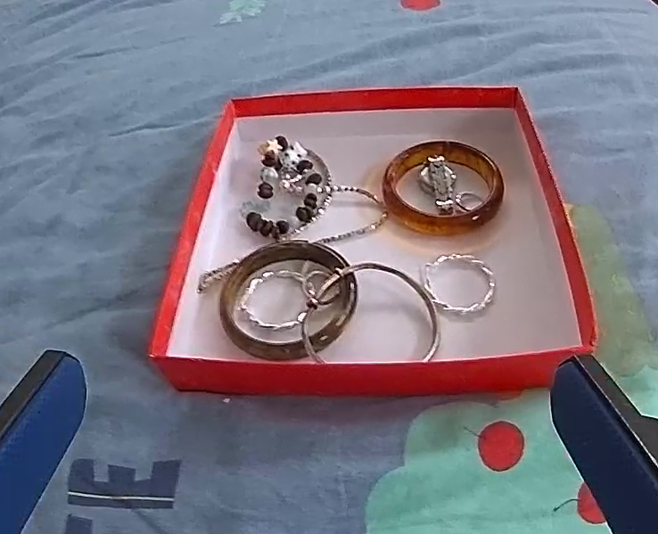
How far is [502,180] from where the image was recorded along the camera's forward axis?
1.059 ft

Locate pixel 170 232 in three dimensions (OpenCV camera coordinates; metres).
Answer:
(-0.099, -0.020, 0.333)

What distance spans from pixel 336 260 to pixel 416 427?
4.21 inches

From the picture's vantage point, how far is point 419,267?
30.4 centimetres

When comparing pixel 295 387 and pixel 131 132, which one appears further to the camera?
pixel 131 132

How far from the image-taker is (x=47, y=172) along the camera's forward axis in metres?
0.40

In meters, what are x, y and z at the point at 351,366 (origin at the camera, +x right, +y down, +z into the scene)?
(0.010, 0.043, 0.234)

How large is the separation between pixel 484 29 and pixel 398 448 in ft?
1.32

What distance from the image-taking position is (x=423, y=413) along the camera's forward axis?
241mm

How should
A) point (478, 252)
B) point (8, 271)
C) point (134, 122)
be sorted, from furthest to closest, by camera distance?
point (134, 122), point (8, 271), point (478, 252)

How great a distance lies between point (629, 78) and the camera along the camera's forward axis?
1.293 feet

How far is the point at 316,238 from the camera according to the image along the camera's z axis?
32.8 centimetres

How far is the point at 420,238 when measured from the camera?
0.32 meters

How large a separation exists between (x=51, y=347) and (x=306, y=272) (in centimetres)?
15.6

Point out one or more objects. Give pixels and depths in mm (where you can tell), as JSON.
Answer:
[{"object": "amber bangle", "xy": [441, 184]}, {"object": "shallow red tray", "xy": [563, 223], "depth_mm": 270}, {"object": "dark bead bracelet", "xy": [283, 201]}, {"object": "brown bangle", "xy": [285, 309]}]

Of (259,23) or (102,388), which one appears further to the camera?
(259,23)

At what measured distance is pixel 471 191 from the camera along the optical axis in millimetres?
334

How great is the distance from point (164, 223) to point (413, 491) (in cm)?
22.2
